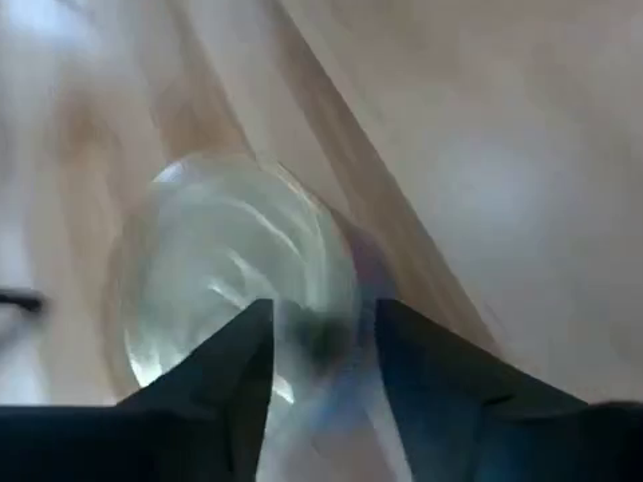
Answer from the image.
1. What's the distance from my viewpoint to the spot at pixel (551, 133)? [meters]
About 0.117 meters.
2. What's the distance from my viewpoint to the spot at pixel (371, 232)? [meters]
About 0.135 meters.
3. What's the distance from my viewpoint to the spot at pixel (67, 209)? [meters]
About 0.219 meters.
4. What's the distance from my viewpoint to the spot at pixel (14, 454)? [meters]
About 0.034 meters.
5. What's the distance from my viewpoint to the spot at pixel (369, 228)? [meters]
About 0.136 meters.
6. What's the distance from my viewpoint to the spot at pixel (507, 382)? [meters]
About 0.066 meters.
